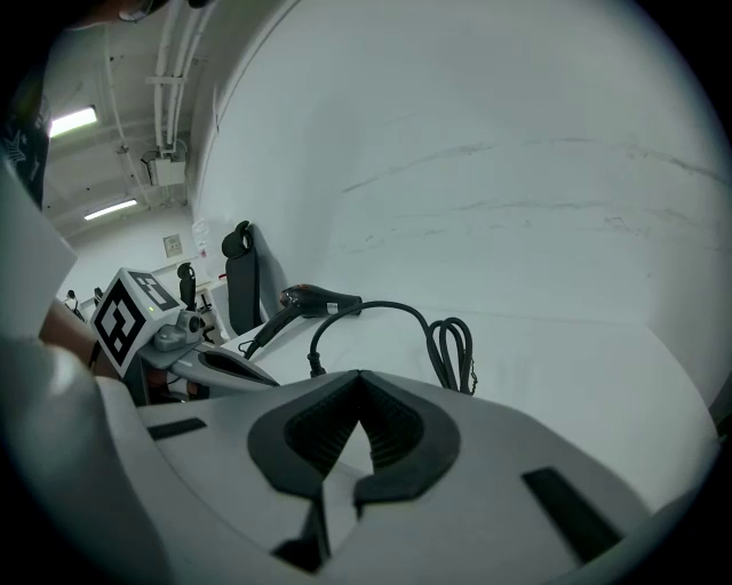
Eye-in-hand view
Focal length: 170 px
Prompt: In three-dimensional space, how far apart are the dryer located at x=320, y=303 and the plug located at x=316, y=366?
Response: ~24.6 centimetres.

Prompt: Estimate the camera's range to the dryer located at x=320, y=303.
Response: ~40.4 centimetres.

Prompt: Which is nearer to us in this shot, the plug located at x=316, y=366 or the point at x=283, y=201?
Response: The plug located at x=316, y=366.

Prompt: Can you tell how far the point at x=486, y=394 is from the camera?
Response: ~15.3 centimetres.

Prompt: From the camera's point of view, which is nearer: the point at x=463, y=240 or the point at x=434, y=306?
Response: The point at x=463, y=240.

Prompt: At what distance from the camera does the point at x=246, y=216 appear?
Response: ~84.0 centimetres.

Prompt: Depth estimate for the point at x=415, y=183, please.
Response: ~30.4 centimetres.

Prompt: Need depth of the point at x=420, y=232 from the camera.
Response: ~33.5 centimetres.

